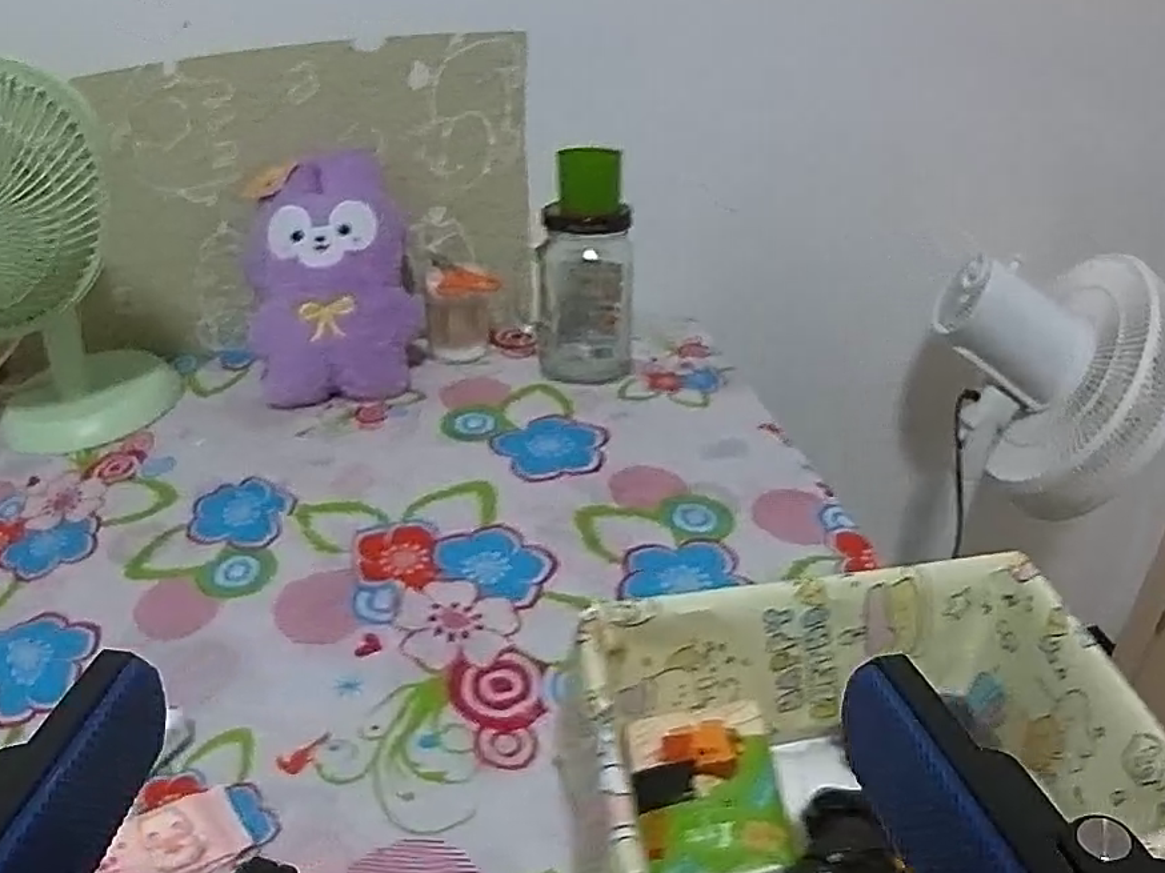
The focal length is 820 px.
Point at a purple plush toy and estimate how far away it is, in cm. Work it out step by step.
Location: (333, 323)
Opposite edges: (252, 285), (402, 271)
Span in pixels = sqrt((402 - 252)**2 + (285 - 271)**2) = 151 px
Actual span ~ 12.3 cm
Distance from the camera = focal length * actual span / span in pixels = 820 * 12.3 / 151 = 66.8 cm
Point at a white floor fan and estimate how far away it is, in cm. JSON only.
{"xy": [1089, 359], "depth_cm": 63.6}
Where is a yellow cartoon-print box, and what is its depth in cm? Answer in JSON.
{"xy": [992, 635], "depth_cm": 29.7}
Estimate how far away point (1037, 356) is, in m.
0.653
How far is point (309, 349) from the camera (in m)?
0.628
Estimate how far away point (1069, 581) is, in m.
1.070
